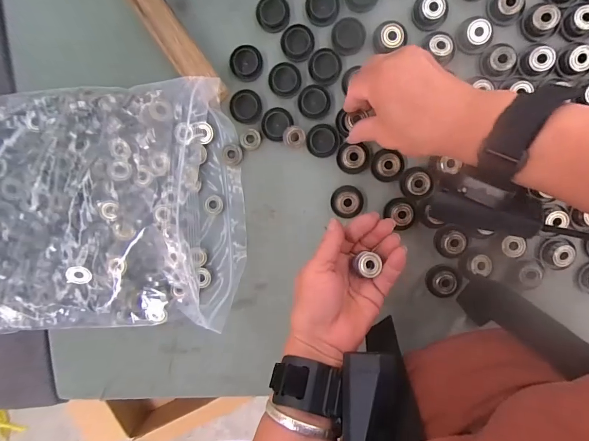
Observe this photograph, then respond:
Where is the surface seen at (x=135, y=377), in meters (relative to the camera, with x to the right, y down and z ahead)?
(-0.177, 0.175, 0.395)

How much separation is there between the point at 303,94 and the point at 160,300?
24.5 centimetres

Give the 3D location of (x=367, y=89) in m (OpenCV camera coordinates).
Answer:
(0.055, -0.097, 0.262)

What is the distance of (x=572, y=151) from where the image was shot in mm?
196

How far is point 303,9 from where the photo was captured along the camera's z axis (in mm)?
336

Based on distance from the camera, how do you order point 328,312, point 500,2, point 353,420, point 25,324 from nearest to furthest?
point 353,420 → point 328,312 → point 500,2 → point 25,324

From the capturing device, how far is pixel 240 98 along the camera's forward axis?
346 millimetres

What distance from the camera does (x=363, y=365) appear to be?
247 mm

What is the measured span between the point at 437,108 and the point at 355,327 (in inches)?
6.83

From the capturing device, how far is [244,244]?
364 millimetres

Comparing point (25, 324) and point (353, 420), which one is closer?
point (353, 420)

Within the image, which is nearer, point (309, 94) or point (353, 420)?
point (353, 420)

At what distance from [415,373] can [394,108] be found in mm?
200

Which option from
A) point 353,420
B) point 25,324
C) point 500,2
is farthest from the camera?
point 25,324

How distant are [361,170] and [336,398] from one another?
7.98 inches

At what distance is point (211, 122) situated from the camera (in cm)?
34.8

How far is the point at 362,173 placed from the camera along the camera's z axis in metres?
0.347

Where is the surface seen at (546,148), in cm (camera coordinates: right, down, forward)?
(14.5, -4.1, 20.2)

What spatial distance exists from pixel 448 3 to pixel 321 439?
1.279 feet

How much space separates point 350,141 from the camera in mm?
329

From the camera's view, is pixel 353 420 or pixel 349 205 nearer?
pixel 353 420

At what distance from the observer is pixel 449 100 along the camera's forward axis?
0.770 feet

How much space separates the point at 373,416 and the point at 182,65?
328 millimetres
